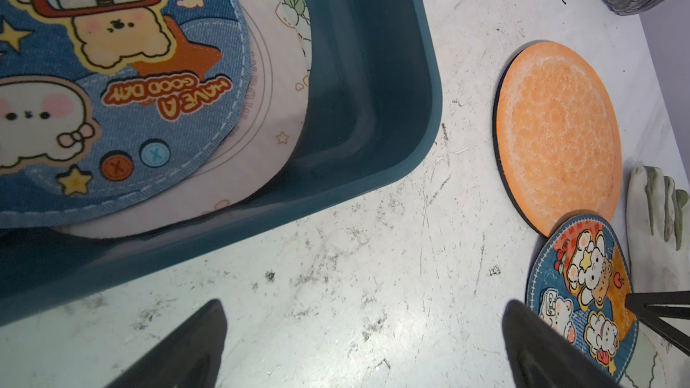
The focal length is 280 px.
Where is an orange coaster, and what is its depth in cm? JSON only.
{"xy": [558, 151], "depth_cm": 30.4}
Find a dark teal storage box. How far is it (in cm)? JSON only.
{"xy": [375, 94], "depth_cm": 21.2}
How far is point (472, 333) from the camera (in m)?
0.24
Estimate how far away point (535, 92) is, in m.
0.30
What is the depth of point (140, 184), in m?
0.14
